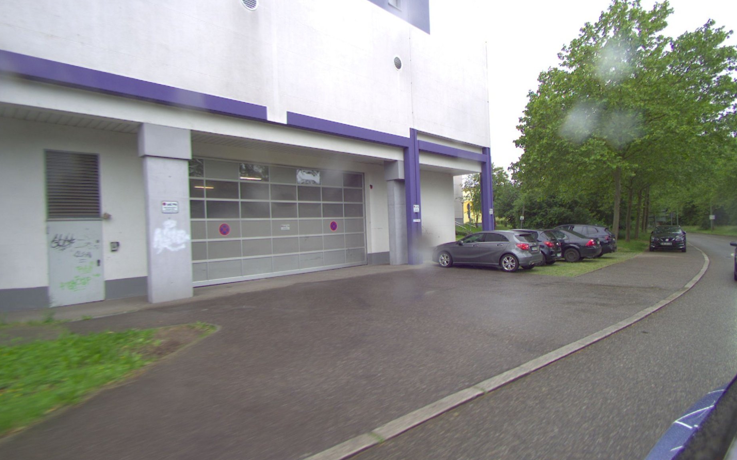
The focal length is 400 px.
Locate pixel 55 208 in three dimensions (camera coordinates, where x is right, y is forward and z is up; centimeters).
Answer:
(-801, 1018, 53)

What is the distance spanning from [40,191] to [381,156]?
11003 mm

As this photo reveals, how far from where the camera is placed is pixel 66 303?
33.6 feet

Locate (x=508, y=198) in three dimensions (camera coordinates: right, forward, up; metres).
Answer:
(17.06, 48.10, 3.66)

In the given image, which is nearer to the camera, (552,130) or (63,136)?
(63,136)

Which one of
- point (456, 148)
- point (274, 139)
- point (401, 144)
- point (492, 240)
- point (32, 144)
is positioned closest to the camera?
point (32, 144)

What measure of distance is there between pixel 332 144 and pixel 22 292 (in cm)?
955

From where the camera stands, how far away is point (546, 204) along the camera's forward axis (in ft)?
126

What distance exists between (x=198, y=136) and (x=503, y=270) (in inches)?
431

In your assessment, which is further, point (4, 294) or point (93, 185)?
point (93, 185)

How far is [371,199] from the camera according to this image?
1836 centimetres

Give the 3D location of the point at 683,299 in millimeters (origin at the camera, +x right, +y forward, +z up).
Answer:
(6811, 8578, -1445)

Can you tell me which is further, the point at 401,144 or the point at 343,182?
the point at 343,182

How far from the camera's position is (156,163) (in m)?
10.2

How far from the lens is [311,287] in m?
11.4

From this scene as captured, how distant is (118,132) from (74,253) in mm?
3360

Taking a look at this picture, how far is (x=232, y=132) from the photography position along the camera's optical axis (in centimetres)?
1160

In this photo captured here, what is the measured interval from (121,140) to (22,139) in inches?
83.5

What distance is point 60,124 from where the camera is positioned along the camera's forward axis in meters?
10.2

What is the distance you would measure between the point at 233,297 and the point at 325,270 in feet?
20.1

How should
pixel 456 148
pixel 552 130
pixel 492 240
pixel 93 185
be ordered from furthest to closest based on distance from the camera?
pixel 552 130
pixel 456 148
pixel 492 240
pixel 93 185

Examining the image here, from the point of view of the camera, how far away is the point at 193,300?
33.0 feet

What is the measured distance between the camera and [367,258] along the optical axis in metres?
18.6
